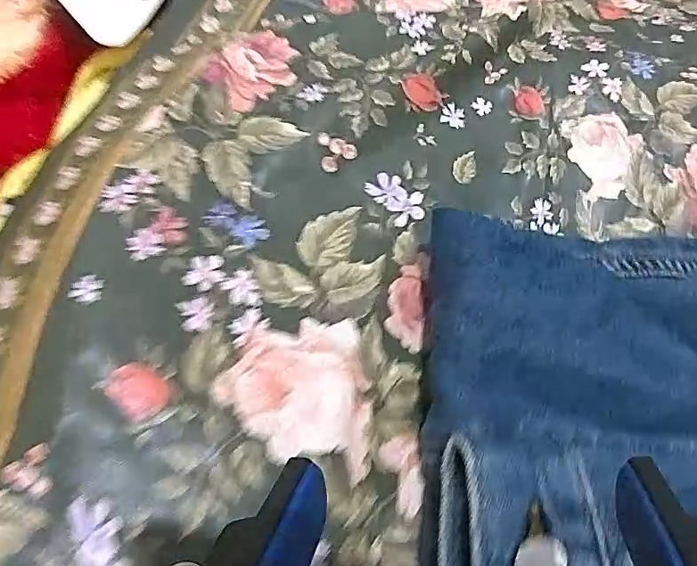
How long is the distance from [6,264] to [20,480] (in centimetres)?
8.5

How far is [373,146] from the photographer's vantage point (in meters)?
0.25

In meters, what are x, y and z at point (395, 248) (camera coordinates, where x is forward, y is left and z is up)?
(0.238, -0.020, 0.015)

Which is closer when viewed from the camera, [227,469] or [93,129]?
[227,469]

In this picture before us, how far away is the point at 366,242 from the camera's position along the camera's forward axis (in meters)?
0.23

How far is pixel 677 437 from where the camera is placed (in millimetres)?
183

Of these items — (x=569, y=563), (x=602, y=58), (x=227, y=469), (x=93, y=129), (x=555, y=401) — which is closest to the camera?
(x=569, y=563)

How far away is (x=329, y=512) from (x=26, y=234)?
0.16m

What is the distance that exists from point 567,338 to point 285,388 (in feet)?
0.35

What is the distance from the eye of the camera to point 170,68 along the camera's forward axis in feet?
0.85

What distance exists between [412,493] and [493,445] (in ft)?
0.12

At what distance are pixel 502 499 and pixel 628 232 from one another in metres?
0.17

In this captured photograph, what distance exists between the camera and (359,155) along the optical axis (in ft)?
0.82

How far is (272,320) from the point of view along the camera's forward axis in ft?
0.66

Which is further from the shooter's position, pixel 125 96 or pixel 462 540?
pixel 125 96

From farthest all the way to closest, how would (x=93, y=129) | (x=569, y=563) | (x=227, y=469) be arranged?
(x=93, y=129) > (x=227, y=469) > (x=569, y=563)

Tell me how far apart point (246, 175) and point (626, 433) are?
0.619 ft

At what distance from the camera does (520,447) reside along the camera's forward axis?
175mm

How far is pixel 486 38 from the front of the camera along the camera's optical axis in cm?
28.6

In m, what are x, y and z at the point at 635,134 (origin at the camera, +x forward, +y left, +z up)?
(0.264, -0.154, 0.086)

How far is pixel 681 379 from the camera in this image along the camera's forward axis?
7.69 inches

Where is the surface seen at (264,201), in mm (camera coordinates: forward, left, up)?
(230, 36, 34)

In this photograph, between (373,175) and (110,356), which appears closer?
(110,356)
